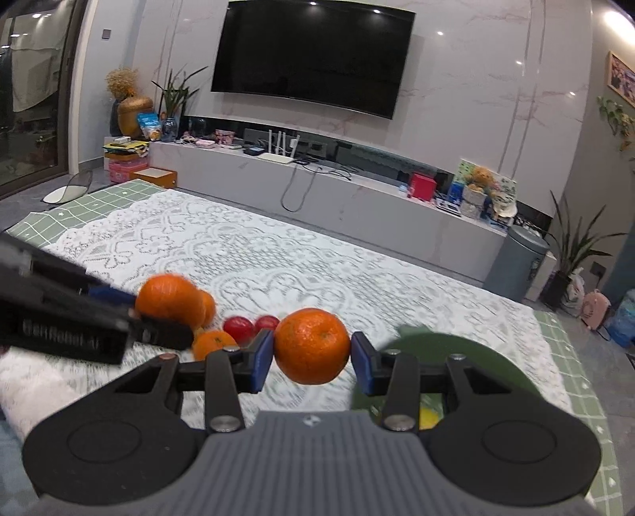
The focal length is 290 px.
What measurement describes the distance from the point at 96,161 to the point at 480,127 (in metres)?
3.05

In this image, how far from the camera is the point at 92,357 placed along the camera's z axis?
3.46 inches

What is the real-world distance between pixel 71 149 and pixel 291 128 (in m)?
1.99

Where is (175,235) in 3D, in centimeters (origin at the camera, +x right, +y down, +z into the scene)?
(-24.7, -5.7, 49.1)

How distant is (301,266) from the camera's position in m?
0.48

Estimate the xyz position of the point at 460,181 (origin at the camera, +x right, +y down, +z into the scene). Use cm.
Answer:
(87.1, -50.6, 155.1)

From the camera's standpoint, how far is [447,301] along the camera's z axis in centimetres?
47.1

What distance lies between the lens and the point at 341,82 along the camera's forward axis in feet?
4.78

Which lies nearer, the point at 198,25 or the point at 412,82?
the point at 412,82

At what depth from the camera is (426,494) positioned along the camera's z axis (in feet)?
0.11

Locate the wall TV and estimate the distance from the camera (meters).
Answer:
[314,56], 1.418 meters

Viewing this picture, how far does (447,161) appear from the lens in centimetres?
155.4

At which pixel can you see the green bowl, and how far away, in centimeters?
[437, 349], 25.6 centimeters

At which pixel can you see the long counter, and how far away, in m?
[357,206], 1.581 m

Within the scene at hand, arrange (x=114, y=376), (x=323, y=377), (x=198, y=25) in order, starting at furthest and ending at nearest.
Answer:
(x=198, y=25) > (x=114, y=376) > (x=323, y=377)

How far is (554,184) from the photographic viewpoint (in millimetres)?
1349

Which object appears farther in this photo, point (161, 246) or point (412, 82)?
point (412, 82)

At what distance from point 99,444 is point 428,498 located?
6.0 cm

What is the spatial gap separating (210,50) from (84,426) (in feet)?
7.58

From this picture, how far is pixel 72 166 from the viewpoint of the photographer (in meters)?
1.88
